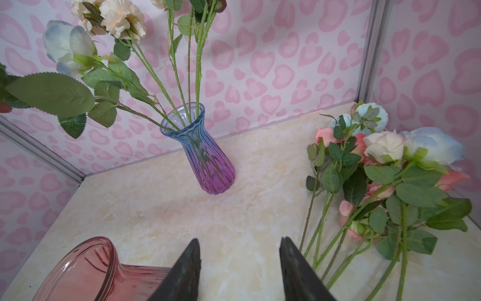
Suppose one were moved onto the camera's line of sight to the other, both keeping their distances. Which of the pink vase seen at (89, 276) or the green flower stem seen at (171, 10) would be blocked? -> The green flower stem
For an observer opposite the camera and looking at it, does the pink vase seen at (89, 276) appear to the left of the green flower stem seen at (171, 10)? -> No
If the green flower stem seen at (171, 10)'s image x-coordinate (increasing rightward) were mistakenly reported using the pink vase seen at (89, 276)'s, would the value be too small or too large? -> Too small
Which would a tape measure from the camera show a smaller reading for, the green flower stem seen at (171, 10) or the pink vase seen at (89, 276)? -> The pink vase
